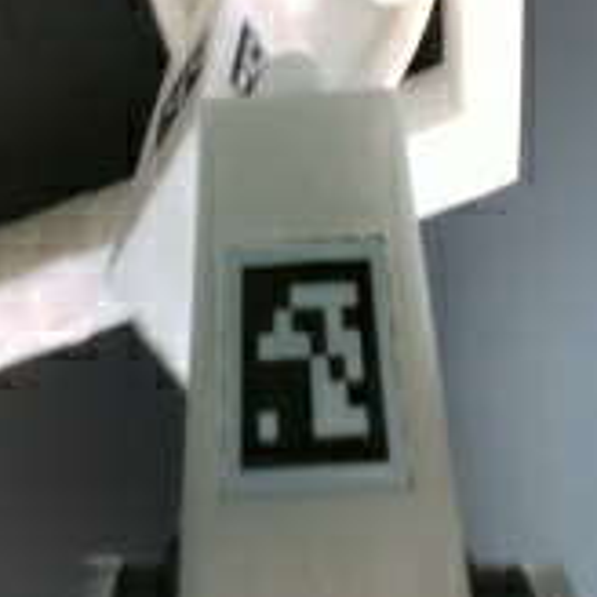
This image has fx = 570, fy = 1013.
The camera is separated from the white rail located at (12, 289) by 8.6 in.
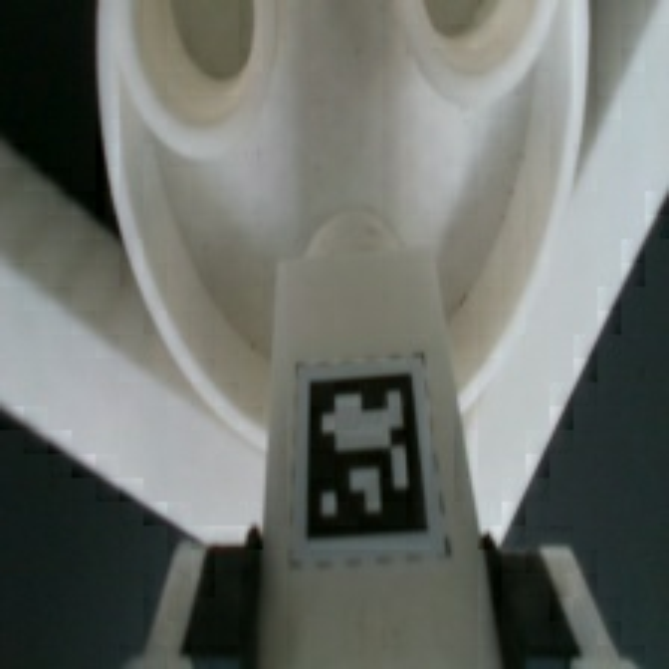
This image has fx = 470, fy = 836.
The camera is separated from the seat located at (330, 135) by 4.9 in.
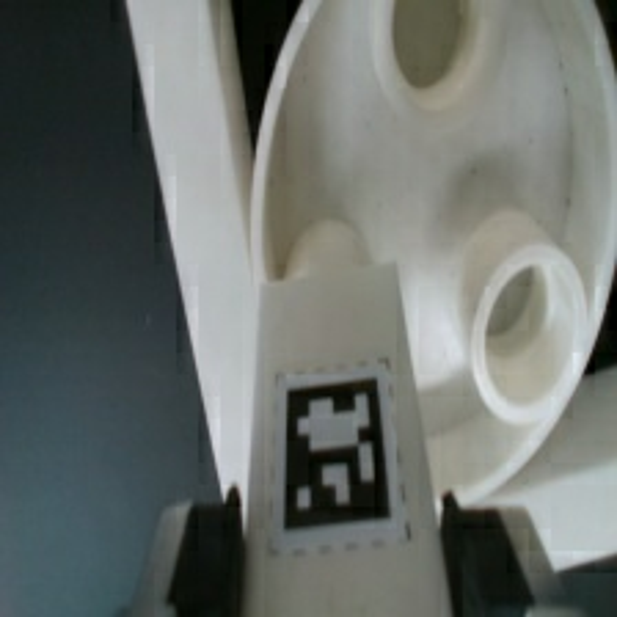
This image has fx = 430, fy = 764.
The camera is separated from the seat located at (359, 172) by 5.5 in.
